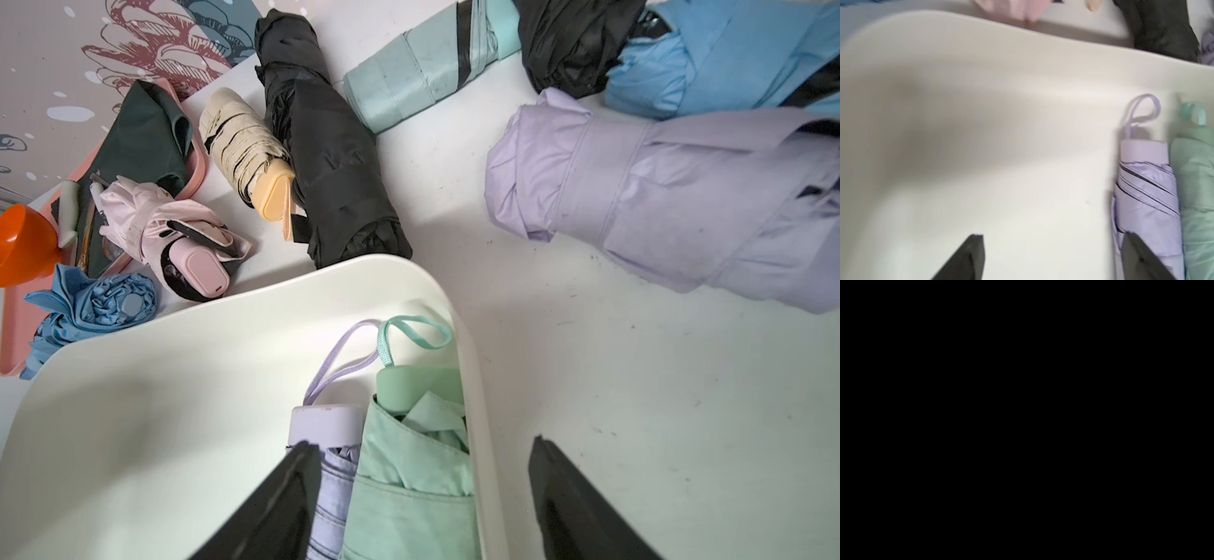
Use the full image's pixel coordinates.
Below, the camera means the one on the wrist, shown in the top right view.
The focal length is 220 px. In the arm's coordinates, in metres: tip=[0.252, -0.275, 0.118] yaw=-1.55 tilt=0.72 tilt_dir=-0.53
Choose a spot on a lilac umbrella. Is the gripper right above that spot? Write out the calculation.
Lilac umbrella: pixel (1146, 198)
Where the gripper would land: (1003, 196)
Error right in the picture: about 0.132 m
Error up in the picture: about -0.006 m
Picture right, in the arm's axes = (cos(yaw), sin(yaw)) = (cos(-1.55), sin(-1.55)) = (0.021, -1.000)
Picture up, in the arm's axes = (-sin(yaw), cos(yaw)) = (1.000, 0.021)
Move = error right * picture right + error up * picture up = 0.132 * (0.021, -1.000) + (-0.006) * (1.000, 0.021) = (-0.003, -0.132) m
Goal = tip + move = (0.252, -0.275) + (-0.003, -0.132) = (0.249, -0.407) m
Length of the move = sqrt((-0.003)^2 + (-0.132)^2) = 0.132 m
Lined up (within 0.02 m)? 0.132 >= 0.02, so no
